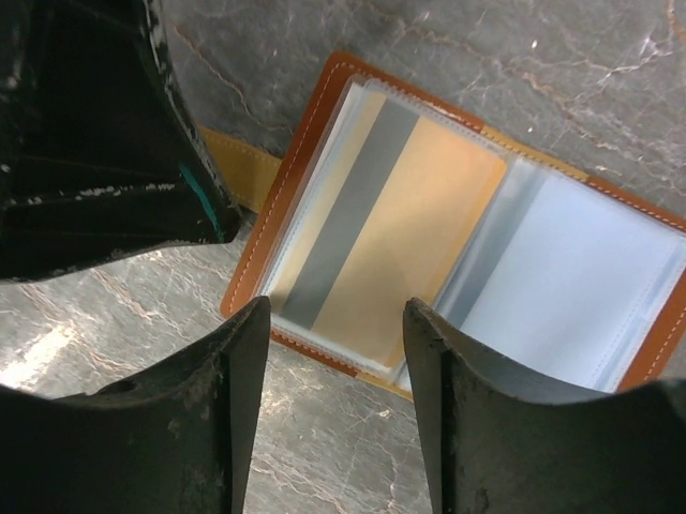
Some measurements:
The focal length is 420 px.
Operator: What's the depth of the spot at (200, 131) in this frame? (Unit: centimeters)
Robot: 15.6
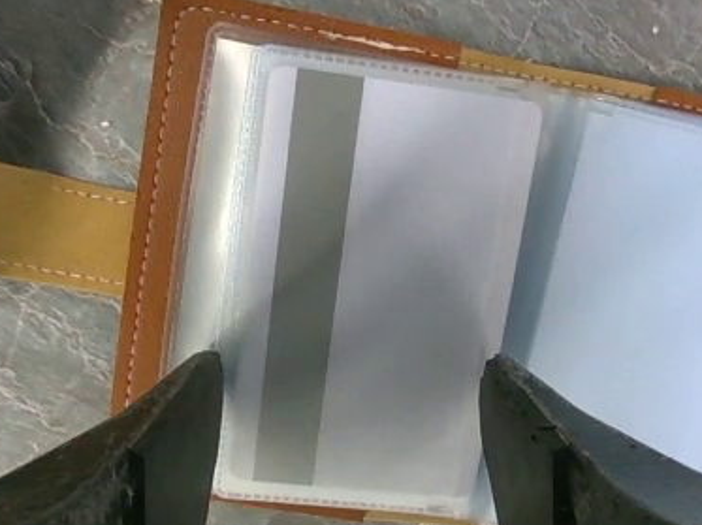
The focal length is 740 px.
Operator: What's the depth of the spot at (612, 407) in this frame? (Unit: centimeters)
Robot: 16.0
